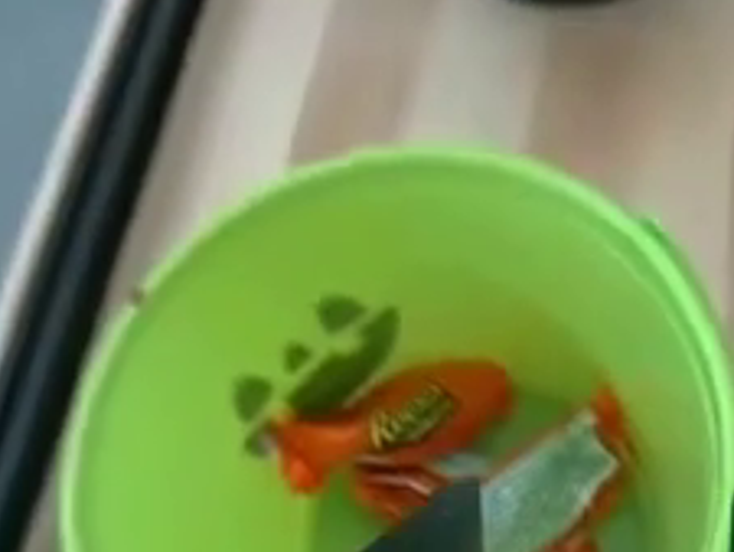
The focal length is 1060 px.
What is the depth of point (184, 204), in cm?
38.9
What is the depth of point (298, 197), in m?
0.253
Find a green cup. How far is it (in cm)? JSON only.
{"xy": [415, 256], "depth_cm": 28.4}
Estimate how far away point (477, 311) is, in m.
0.308
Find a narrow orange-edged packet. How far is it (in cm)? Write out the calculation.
Location: (428, 413)
Endpoints: (281, 461), (510, 385)
Size in the image = sqrt((510 - 281)**2 + (461 - 385)**2) = 241 px
Real size ~ 7.4 cm
Depth = focal length * real size / size in the image = 1060 * 7.4 / 241 = 32.5 cm
